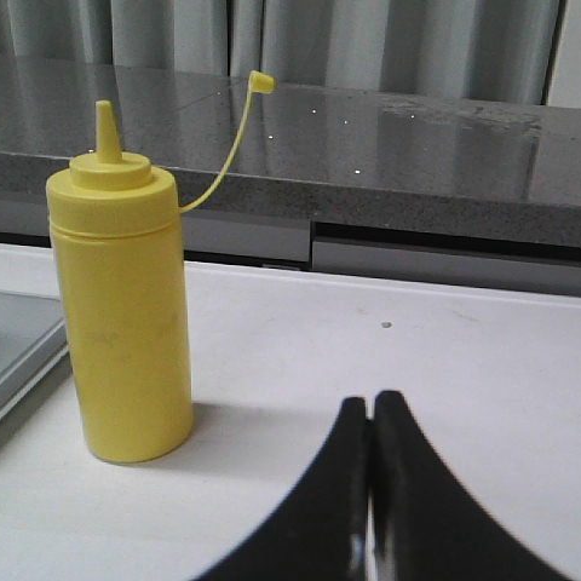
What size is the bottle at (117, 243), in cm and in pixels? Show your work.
Real size ≈ 19.8 cm
Edges: (99, 102), (146, 459)
Size in pixels = √((146 − 99)² + (459 − 102)²) = 360 px
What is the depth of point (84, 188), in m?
0.288
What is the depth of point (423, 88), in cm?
115.9
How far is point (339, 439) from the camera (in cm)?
9.6
